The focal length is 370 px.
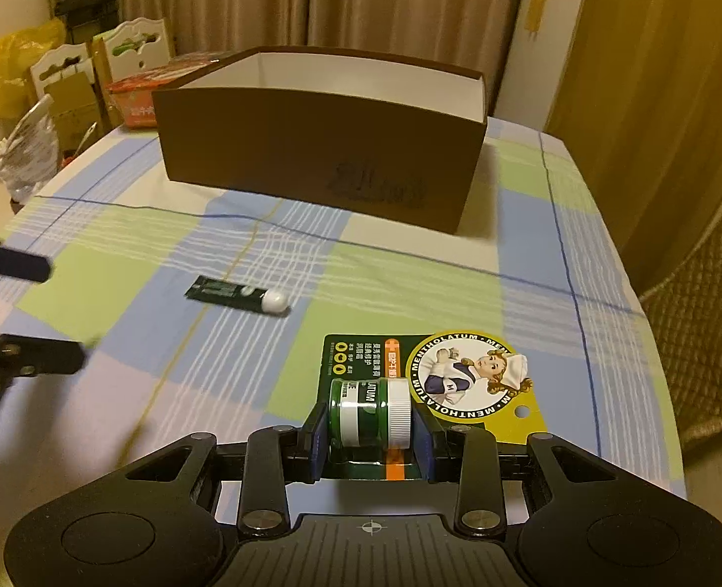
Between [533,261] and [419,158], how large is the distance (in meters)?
0.144

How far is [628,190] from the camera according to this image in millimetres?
633

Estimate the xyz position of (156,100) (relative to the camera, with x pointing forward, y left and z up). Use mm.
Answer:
(310, 214, 206)

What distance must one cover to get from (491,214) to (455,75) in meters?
0.220

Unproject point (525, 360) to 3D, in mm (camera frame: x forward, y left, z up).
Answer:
(170, -82, -32)

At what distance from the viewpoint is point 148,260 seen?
0.960 ft

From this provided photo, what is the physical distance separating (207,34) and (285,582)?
1848 millimetres

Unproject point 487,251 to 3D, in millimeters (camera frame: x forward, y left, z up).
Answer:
(328, -116, 40)

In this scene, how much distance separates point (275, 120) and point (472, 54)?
4.099ft

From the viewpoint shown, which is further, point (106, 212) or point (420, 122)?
point (106, 212)

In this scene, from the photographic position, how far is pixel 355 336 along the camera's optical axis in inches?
7.69

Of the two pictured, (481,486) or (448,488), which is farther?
(448,488)

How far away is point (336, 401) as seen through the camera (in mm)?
135

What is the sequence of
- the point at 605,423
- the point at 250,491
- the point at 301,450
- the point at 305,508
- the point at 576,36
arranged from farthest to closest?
the point at 576,36 > the point at 605,423 > the point at 305,508 > the point at 301,450 > the point at 250,491

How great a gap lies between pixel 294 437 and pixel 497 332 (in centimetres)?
20.3

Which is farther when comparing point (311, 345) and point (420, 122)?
point (420, 122)

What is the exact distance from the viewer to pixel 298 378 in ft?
0.739

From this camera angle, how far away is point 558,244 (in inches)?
13.78

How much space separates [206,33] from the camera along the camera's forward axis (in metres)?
1.256

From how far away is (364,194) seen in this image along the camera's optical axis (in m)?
0.338

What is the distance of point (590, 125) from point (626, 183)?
0.159m

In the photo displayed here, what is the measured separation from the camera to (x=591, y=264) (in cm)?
33.4

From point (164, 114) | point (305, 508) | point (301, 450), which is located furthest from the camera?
point (164, 114)
